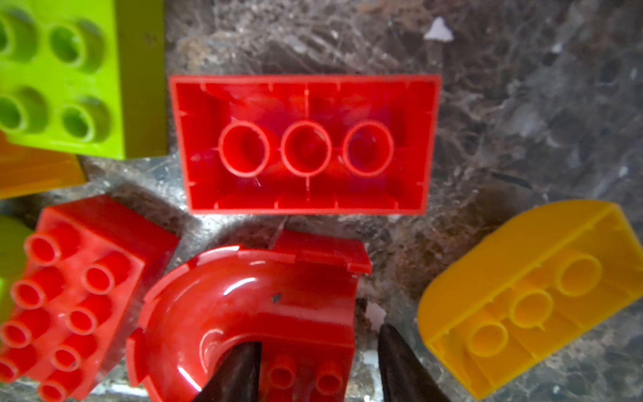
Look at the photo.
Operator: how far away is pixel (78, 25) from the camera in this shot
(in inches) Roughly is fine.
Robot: ~2 in
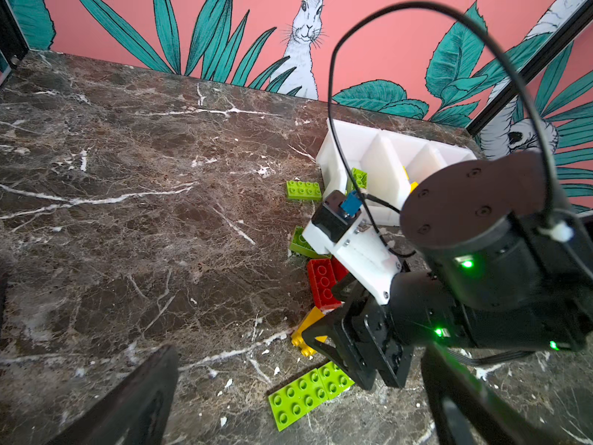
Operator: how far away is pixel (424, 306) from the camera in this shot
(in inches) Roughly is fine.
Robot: ~7 in
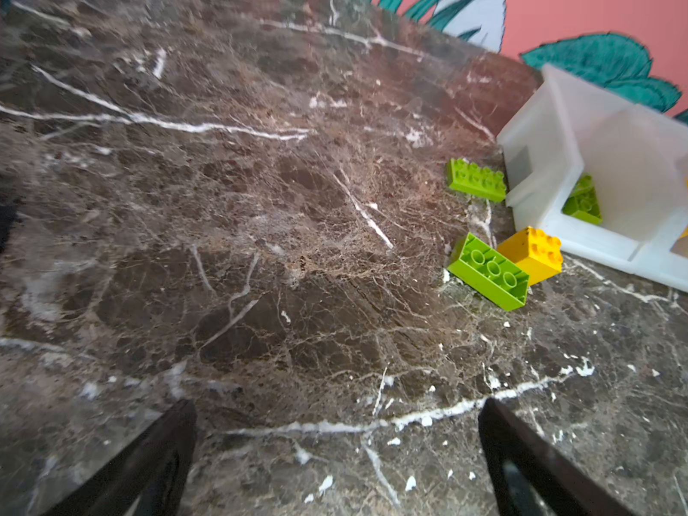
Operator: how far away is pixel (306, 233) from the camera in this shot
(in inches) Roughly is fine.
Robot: ~9 in
